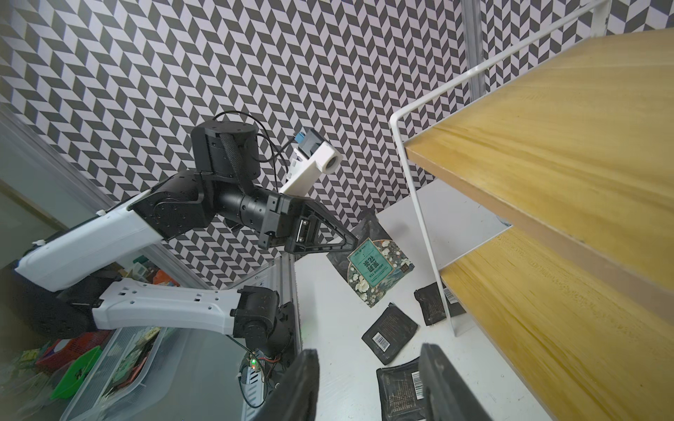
<question>what is distance of the spot at pixel (233, 317) to the camera
(a) 0.879m
(b) 0.417m</question>
<answer>(b)</answer>
<question>what is distance of the spot at pixel (252, 86) to the camera
(a) 0.177m
(b) 0.308m
(c) 0.101m
(d) 0.537m</question>
<answer>(d)</answer>
<question>what is distance of the spot at pixel (276, 51) to the camera
(a) 0.259m
(b) 0.519m
(c) 1.042m
(d) 0.129m</question>
<answer>(b)</answer>
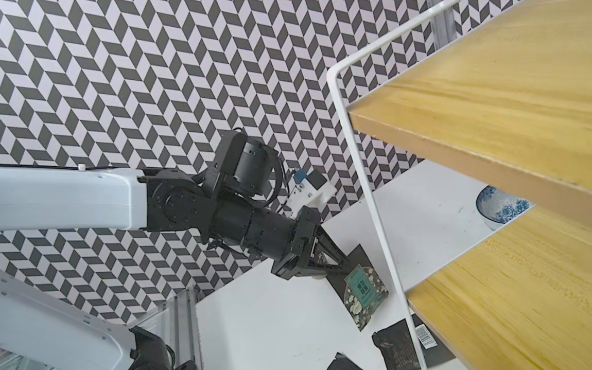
<question>what is distance of the spot at pixel (493, 86) to the camera
(a) 0.167m
(b) 0.266m</question>
<answer>(a)</answer>
<question>what is distance of the spot at pixel (118, 186) to the camera
(a) 0.360m
(b) 0.255m</question>
<answer>(a)</answer>
<question>what is distance of the spot at pixel (166, 150) to the camera
(a) 0.300m
(b) 0.642m</question>
<answer>(b)</answer>
